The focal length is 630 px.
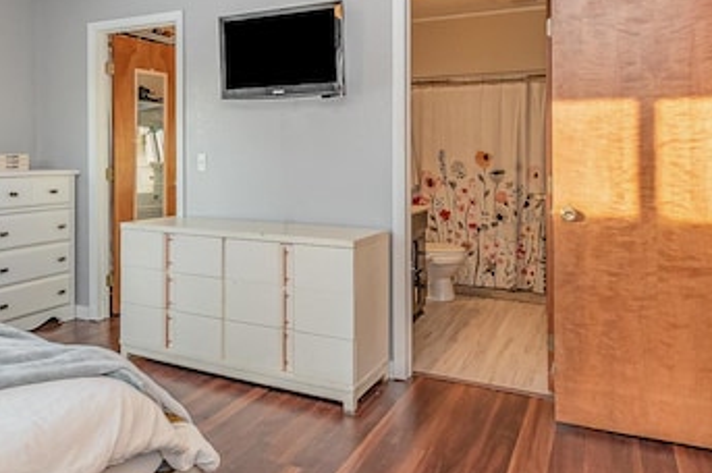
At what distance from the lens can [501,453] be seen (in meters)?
2.74

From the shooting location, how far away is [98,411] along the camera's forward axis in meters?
1.56

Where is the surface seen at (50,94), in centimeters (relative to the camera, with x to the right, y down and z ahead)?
(-224, -104, 428)

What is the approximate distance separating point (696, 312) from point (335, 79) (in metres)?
1.90

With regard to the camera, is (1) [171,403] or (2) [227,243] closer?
(1) [171,403]

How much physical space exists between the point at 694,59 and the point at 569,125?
51cm

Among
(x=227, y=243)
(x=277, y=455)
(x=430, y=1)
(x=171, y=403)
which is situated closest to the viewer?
(x=171, y=403)

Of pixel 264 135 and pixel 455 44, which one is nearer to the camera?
pixel 264 135

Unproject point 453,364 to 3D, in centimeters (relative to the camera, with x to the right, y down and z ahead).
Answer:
(51, 69, 376)

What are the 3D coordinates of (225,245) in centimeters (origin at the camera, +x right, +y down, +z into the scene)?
(-69, 4, 325)

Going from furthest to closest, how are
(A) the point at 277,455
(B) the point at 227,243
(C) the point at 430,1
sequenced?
(C) the point at 430,1, (B) the point at 227,243, (A) the point at 277,455

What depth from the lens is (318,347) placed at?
122 inches

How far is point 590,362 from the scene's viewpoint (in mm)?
2956

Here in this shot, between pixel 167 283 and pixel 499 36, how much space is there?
3594mm

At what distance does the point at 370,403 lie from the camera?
3.18 meters

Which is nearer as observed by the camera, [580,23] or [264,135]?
[580,23]

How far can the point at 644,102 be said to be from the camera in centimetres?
274

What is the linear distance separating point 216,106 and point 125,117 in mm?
1030

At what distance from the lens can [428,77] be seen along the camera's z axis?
565 cm

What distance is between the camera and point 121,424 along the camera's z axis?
5.26 feet

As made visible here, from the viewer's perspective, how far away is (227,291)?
10.8ft

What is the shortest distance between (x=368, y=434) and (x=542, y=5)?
3850 millimetres

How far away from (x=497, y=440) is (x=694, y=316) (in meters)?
0.93
